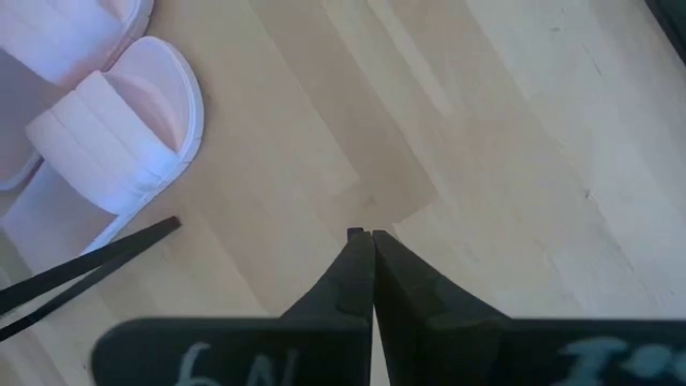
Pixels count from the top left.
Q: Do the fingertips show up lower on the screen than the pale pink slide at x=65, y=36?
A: yes
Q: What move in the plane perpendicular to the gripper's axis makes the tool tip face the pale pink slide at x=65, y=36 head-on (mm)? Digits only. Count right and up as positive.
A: [-219, 74]
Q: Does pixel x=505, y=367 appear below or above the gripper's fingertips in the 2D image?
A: below
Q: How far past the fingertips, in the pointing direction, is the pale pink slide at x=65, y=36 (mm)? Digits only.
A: 186
